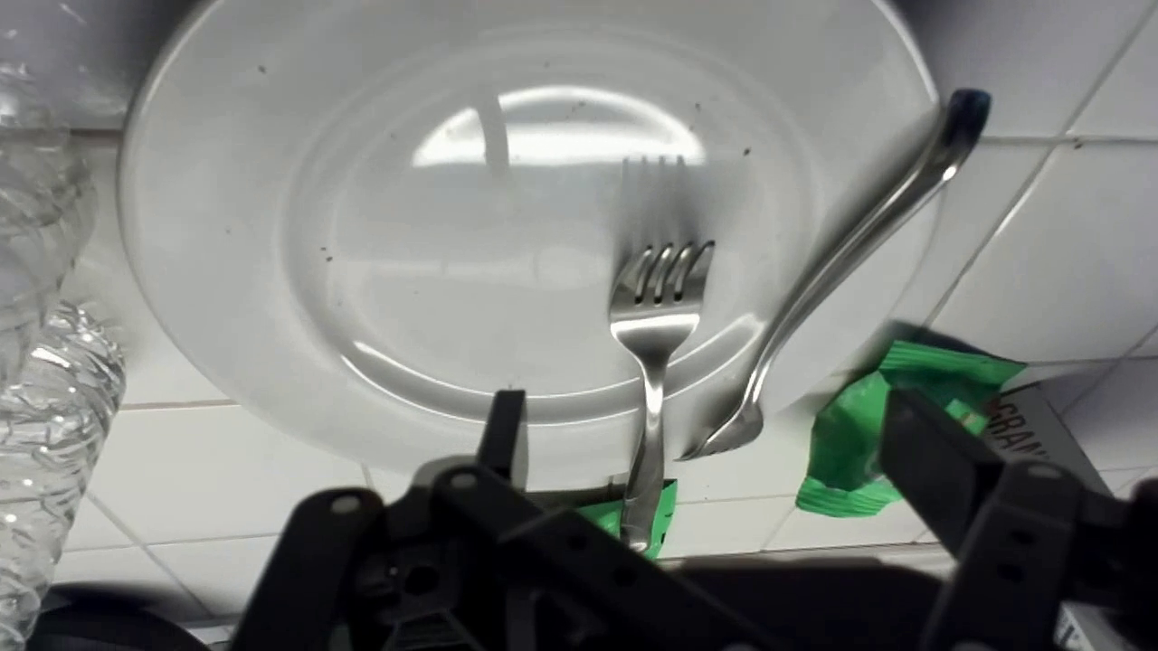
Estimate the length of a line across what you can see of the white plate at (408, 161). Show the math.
Physical size ≈ 18.0 cm
Edges: (125, 238), (819, 238)
Size in the image = 819 - 125 = 694 px
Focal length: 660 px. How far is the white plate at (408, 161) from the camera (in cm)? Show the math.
Distance = focal length × physical size / size in the image = 660 × 18.0 / 694 = 17.1 cm
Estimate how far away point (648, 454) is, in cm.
25.0
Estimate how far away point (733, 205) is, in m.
0.187
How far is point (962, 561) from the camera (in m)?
0.087
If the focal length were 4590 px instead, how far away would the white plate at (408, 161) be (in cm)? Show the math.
Distance = focal length × physical size / size in the image = 4590 × 18.0 / 694 = 119.0 cm
